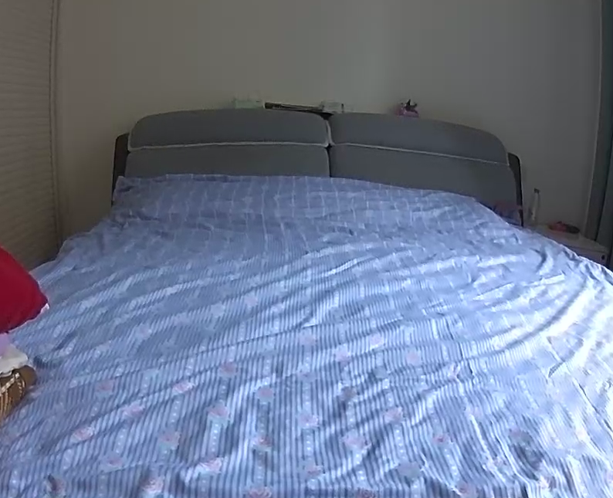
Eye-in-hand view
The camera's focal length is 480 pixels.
Estimate how far from the lens the spot at pixel (519, 186) is. Measure in millimetres. No need to be exact. Digits only.
Answer:
2225
Estimate how far from the lens the spot at pixel (372, 347) is. Measure in millimetres. No need to be exact. Digits only.
Answer:
667
Estimate how far from the lens the spot at pixel (394, 108) is. Measure in millimetres. No need to be exact. Digits only.
Answer:
2355
Estimate how far from the lens the spot at pixel (29, 298) is. Measure in millimetres. No need to be exact. Digits only.
Answer:
521
